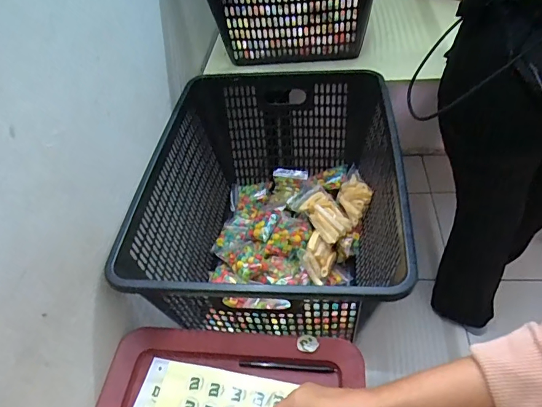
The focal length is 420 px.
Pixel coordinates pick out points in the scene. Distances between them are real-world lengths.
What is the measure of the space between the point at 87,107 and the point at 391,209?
0.482 meters

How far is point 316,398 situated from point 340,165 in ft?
2.456

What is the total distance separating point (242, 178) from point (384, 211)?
45.8cm

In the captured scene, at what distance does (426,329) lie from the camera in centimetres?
131.9

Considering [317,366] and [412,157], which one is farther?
[412,157]

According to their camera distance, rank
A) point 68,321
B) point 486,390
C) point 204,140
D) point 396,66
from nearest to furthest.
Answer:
point 486,390 < point 68,321 < point 396,66 < point 204,140

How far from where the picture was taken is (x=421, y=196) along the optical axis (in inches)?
71.04

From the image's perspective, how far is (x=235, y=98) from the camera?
979 mm

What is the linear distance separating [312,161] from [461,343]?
77.6 centimetres

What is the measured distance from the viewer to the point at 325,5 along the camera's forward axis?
2.803 ft

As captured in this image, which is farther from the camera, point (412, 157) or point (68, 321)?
point (412, 157)

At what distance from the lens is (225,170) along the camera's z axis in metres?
1.069

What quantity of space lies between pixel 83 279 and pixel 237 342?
0.241 m

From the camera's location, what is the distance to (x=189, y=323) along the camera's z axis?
0.695 m

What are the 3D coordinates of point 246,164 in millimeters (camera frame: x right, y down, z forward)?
(-64, -101, 1076)

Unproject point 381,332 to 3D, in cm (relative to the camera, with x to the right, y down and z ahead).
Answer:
(35.6, 41.7, 133.9)

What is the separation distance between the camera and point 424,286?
1.370 metres

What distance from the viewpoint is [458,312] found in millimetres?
1287

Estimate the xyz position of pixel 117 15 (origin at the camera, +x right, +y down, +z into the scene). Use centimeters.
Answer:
(-24.5, -29.8, 66.0)

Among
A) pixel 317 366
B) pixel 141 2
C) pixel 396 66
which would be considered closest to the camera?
pixel 317 366

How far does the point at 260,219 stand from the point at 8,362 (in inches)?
24.22

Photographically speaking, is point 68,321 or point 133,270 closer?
point 68,321

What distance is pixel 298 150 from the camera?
1043 millimetres
